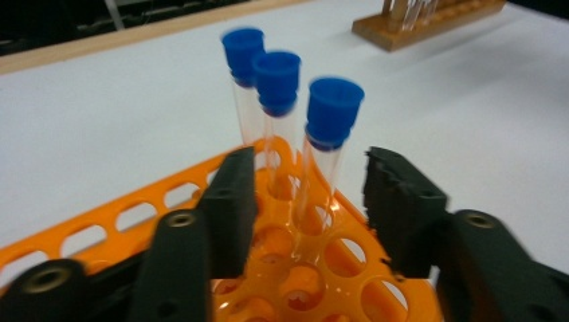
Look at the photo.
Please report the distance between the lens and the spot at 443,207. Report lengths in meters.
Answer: 0.070
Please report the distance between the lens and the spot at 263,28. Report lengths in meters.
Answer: 0.386
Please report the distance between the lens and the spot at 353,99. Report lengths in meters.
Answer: 0.083
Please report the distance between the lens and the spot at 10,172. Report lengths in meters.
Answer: 0.216
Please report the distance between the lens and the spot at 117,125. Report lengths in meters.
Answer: 0.253
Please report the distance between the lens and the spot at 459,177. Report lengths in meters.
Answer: 0.217
